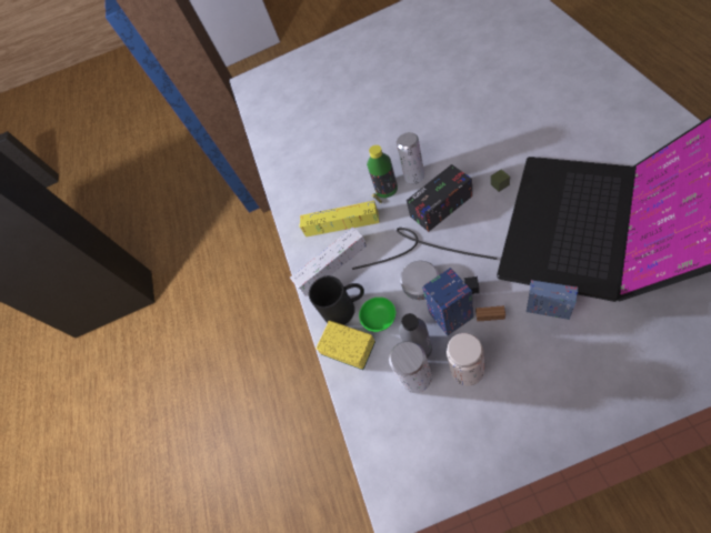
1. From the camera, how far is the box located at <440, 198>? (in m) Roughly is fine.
1.04 m
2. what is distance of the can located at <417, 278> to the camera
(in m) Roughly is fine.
0.99 m
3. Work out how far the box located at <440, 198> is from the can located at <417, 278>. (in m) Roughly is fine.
0.20 m
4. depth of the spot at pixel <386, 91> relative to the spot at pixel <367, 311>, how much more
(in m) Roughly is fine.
0.36 m
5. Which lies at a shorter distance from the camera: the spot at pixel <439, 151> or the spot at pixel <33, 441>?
the spot at pixel <439, 151>
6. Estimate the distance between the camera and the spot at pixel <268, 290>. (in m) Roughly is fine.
2.06 m
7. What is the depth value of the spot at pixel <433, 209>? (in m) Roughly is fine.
1.03 m
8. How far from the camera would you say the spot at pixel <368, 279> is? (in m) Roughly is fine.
1.06 m
